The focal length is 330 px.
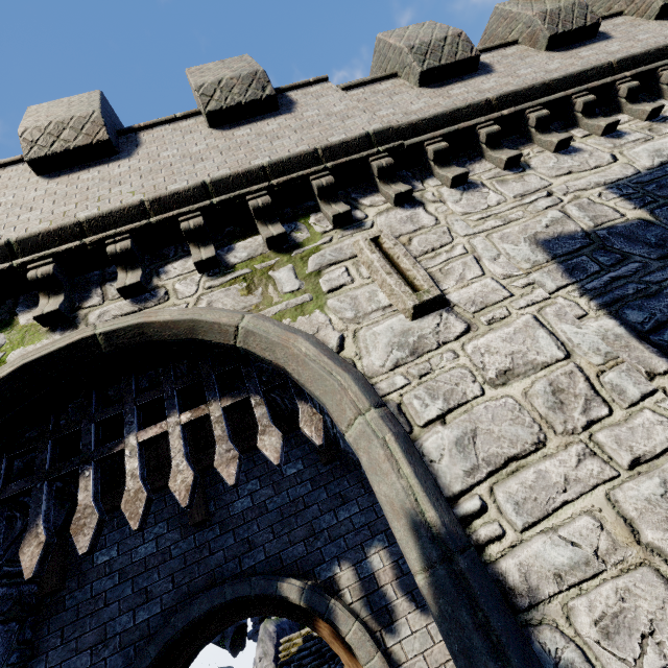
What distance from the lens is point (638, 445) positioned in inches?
110

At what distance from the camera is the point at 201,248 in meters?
4.68

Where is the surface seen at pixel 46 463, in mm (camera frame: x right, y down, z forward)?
(-3279, 1482, 3809)

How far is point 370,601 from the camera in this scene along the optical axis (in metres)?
4.33

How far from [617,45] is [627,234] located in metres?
5.58

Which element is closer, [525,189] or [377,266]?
[377,266]

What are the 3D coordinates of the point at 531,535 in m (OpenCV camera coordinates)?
(1.48, 1.51, 2.49)

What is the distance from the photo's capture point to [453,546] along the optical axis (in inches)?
90.7

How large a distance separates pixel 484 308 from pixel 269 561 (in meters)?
4.44

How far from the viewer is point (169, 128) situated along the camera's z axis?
6328mm

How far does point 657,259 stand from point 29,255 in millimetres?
8027

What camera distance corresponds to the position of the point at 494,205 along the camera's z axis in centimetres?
491

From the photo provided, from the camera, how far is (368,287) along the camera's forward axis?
13.5 ft

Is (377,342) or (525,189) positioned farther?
(525,189)

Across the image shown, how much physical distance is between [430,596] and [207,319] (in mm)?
3195

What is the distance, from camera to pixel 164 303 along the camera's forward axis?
4.30 meters

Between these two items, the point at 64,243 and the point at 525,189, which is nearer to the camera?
the point at 64,243

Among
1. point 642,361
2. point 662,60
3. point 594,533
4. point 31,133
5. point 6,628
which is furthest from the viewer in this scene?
point 662,60

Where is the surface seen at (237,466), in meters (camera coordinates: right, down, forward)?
(-1.04, 1.42, 3.60)

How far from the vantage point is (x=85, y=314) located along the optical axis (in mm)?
4312

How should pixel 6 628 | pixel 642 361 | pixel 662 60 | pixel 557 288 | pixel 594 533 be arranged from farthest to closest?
pixel 662 60, pixel 6 628, pixel 557 288, pixel 642 361, pixel 594 533

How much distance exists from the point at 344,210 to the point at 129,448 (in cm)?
407

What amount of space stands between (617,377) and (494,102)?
203 inches
